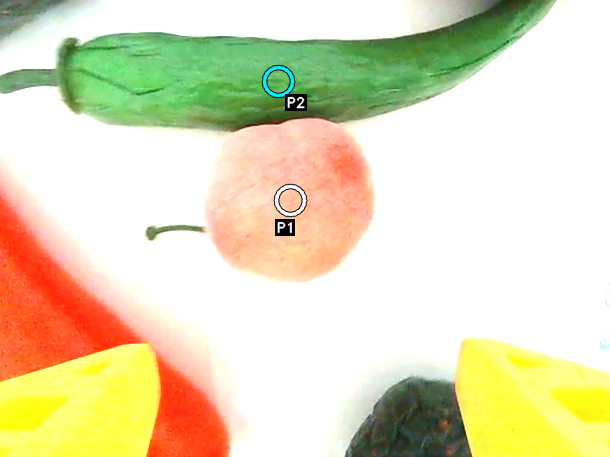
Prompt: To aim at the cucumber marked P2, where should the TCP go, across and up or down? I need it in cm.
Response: 0.7 cm to the left / 4.5 cm up

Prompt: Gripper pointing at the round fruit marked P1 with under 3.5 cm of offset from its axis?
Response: yes

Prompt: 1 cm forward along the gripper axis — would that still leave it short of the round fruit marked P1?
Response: yes

